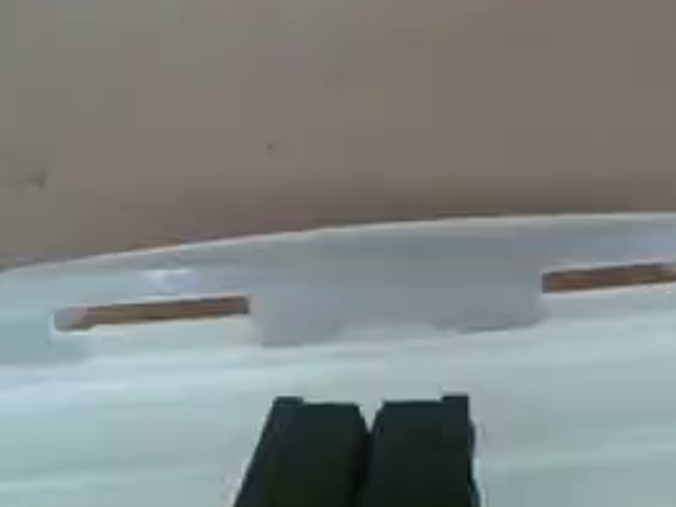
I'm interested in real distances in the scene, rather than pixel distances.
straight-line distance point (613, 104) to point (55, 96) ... 173 millimeters
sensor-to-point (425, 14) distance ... 302 millimeters
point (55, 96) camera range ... 307 millimeters
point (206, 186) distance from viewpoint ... 312 millimeters
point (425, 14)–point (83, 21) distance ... 104 millimeters
